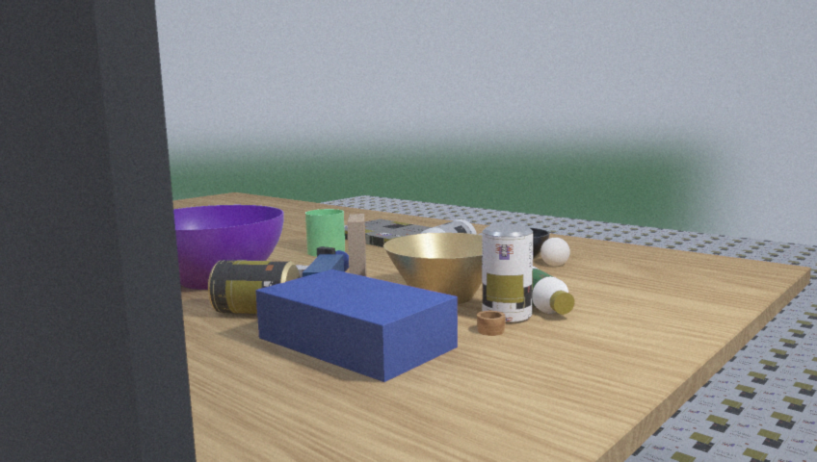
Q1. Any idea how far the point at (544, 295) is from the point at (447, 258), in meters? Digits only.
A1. 0.138

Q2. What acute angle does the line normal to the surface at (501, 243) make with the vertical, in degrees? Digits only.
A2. 90

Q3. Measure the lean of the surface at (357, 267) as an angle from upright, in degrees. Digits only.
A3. 0

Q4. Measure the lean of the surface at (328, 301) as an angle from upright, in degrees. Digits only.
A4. 90

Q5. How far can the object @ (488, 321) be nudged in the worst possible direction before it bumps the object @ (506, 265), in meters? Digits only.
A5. 0.011

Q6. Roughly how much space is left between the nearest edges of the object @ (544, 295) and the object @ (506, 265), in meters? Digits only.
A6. 0.006

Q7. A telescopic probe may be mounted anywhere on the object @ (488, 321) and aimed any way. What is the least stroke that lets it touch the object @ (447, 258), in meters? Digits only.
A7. 0.076

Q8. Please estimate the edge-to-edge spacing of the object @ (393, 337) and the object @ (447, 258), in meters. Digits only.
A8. 0.067

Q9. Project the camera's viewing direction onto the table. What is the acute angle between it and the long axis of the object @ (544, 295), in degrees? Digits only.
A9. 15

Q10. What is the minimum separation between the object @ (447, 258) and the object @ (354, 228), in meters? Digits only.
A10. 0.040

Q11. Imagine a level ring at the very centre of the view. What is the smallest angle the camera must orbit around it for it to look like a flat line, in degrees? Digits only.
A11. 11

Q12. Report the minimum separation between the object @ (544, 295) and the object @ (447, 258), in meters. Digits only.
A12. 0.034

